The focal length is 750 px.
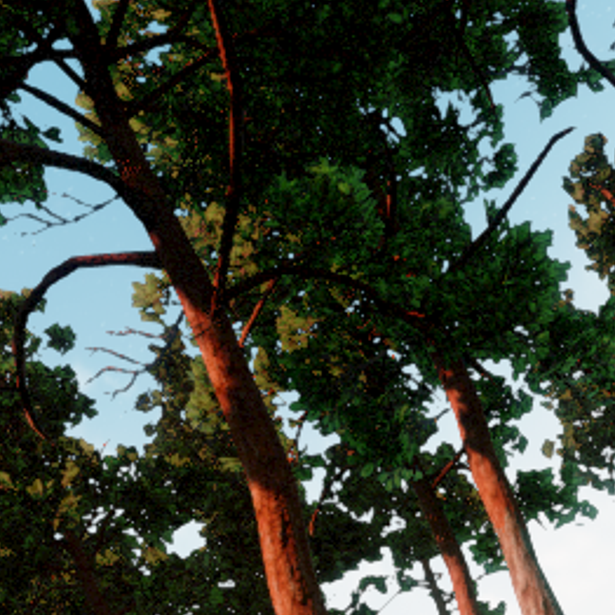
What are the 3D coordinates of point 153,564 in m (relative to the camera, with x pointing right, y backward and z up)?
(-7.27, -37.48, -12.68)

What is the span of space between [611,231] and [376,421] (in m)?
36.7

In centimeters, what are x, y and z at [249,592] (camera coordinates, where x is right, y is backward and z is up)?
(-241, -3168, -1221)

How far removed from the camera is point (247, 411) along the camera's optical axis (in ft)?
25.5

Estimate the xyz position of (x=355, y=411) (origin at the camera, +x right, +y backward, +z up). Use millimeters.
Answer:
(585, -8782, -1244)

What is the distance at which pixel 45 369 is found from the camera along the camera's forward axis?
1348 inches

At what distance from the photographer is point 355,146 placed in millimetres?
12472

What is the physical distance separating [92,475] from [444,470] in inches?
604

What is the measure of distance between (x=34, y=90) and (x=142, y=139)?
7.32 m

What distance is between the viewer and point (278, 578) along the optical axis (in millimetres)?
6725

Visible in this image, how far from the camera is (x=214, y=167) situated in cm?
1303

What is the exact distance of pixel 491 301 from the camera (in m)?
7.90

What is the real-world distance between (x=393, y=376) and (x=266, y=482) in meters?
11.9

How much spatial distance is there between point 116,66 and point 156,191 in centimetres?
649

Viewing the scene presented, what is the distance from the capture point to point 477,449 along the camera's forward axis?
13346 millimetres

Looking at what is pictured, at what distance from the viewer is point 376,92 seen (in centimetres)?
1239

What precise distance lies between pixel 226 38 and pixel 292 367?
407 centimetres

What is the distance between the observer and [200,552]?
46516mm
